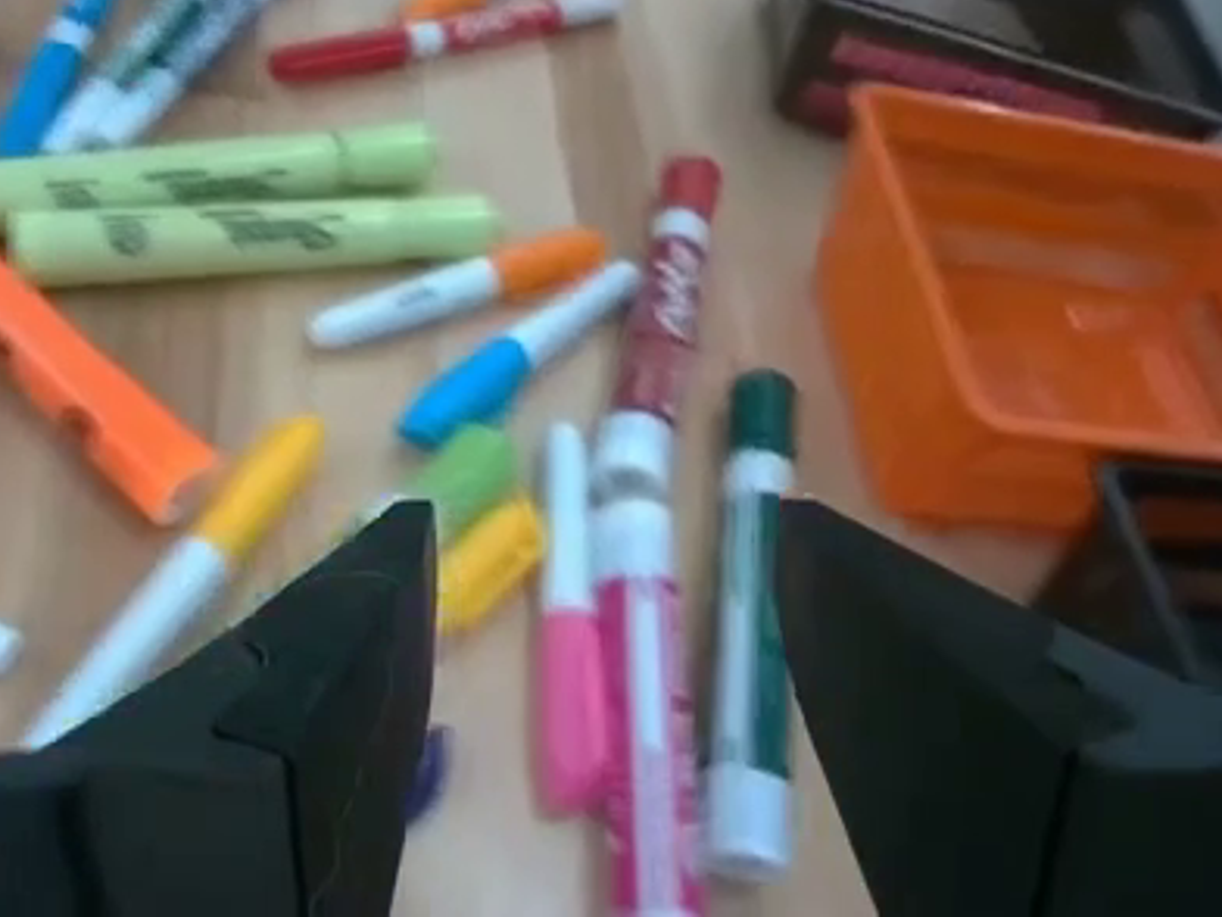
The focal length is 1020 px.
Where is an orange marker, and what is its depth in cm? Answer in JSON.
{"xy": [141, 447], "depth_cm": 20.6}
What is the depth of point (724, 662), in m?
0.209
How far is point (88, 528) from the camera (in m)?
0.209
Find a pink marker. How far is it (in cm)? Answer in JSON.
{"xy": [572, 759], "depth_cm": 19.2}
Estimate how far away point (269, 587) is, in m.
0.211
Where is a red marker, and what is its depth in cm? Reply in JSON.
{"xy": [363, 54], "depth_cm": 31.0}
